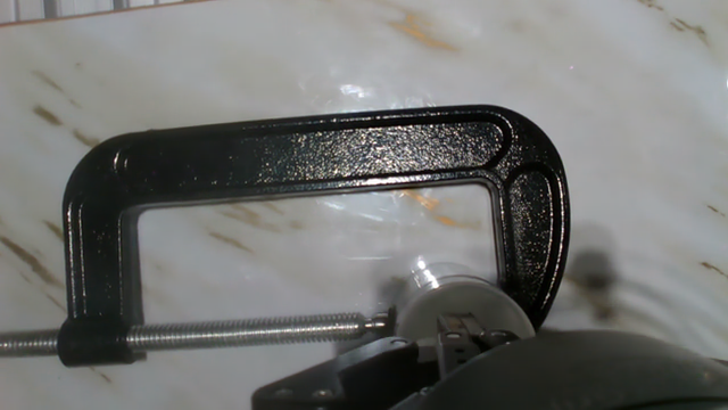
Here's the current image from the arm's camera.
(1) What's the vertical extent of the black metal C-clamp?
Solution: 2.6 centimetres
